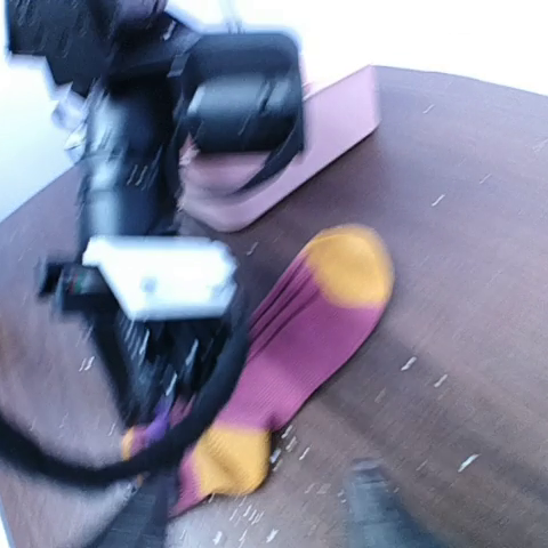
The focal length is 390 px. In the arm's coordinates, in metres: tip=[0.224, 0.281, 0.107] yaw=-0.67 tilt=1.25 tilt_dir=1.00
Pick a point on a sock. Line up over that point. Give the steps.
Sock: at (327, 303)
Going straight down, the gripper lands at: (322, 529)
Offset right in the picture ≈ 0.020 m
Offset up in the picture ≈ 0.138 m
Picture right, in the arm's axes = (cos(yaw), sin(yaw)) = (cos(-0.67), sin(-0.67)) = (0.784, -0.621)
Picture up, in the arm's axes = (-sin(yaw), cos(yaw)) = (0.621, 0.784)
Move = offset right × picture right + offset up × picture up = 0.020 × (0.784, -0.621) + 0.138 × (0.621, 0.784) = (0.101, 0.096) m
New position = tip + move = (0.224, 0.281) + (0.101, 0.096) = (0.325, 0.377) m
Distance to move = √(0.101² + 0.096²) = 0.139 m
Already lined up (within 0.02 m)? 0.139 ≥ 0.02, so no
